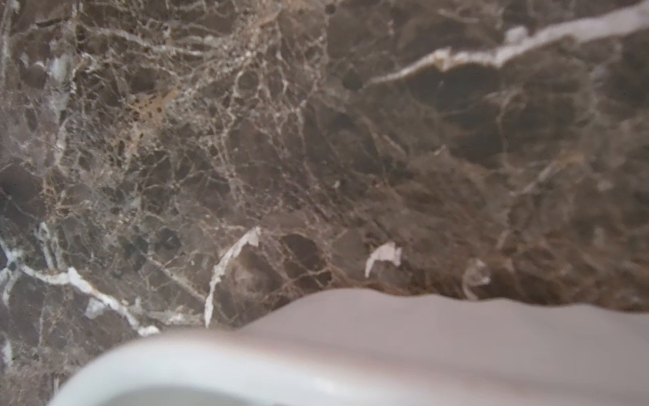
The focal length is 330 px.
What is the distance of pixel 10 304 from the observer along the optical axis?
0.537 feet

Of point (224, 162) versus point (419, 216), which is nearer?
point (419, 216)

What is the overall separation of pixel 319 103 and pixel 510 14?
5.3 cm

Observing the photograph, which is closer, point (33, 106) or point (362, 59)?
point (362, 59)

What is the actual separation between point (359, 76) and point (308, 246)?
0.163ft

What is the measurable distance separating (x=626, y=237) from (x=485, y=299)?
3.4 cm

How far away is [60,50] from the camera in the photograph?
5.62 inches

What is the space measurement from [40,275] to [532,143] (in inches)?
8.01

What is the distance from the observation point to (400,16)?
0.094 m

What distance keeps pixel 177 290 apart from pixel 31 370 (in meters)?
0.106

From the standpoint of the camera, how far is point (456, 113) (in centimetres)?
9.0

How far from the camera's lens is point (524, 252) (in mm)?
85

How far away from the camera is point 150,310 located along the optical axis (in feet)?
0.427

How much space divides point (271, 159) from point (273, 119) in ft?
0.040

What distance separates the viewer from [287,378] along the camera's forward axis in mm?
92

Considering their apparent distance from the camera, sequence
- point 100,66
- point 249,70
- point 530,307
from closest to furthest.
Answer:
point 530,307 → point 249,70 → point 100,66

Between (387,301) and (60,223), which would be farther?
(60,223)

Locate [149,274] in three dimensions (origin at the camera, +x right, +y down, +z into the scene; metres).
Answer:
(-0.069, 0.027, 0.130)

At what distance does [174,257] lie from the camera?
0.410 feet

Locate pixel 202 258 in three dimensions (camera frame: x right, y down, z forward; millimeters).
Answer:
(-45, 19, 120)

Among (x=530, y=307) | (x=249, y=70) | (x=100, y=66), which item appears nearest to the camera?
(x=530, y=307)

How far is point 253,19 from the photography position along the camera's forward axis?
11.0cm

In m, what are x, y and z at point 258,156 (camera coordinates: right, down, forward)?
(-0.022, -0.014, 0.111)
